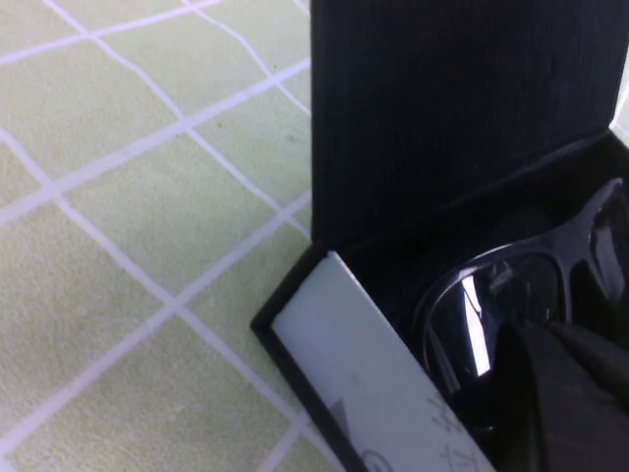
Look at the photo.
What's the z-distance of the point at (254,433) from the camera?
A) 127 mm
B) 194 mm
A)
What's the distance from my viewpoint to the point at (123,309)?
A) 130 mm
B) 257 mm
A)
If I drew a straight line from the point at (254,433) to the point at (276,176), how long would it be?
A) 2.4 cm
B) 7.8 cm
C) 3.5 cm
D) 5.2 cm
B)
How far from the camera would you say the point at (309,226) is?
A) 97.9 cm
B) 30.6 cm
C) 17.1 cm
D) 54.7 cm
C)
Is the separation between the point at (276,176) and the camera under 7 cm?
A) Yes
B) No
B)
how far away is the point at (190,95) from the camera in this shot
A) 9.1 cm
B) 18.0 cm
B)
